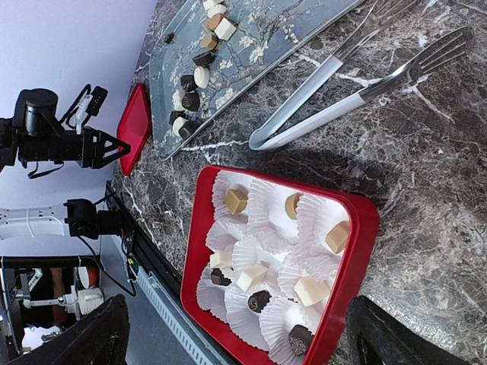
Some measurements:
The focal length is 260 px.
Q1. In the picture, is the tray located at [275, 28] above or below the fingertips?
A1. The tray located at [275, 28] appears above the fingertips in the picture.

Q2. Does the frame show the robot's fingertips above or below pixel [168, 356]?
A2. In the frame, the robot's fingertips are above pixel [168, 356].

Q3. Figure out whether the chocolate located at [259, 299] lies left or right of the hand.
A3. For the chocolate located at [259, 299], it's right.

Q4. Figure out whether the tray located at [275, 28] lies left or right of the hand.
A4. For the tray located at [275, 28], it's right.

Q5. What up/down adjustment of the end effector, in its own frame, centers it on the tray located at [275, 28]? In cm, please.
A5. You'd move 13.8 cm up.

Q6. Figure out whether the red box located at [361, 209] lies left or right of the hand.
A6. For the red box located at [361, 209], it's right.

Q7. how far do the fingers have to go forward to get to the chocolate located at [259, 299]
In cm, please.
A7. About 12.1 cm along the axis.

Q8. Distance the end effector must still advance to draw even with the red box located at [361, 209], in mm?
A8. 84 mm along the approach axis.

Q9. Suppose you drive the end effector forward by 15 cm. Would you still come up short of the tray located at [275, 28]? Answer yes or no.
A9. yes

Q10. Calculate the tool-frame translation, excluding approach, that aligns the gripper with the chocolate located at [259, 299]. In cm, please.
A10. Go 2.5 cm right and 14.2 cm down.

